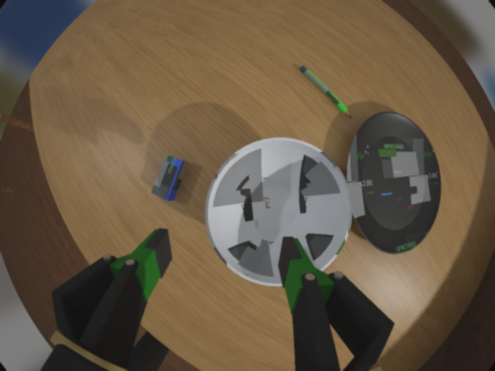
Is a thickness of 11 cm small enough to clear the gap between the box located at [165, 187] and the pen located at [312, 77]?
yes
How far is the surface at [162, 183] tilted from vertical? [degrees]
90°
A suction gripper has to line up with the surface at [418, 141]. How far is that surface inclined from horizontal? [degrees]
26°
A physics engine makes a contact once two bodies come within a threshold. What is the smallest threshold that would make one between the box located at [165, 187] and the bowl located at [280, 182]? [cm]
7 cm
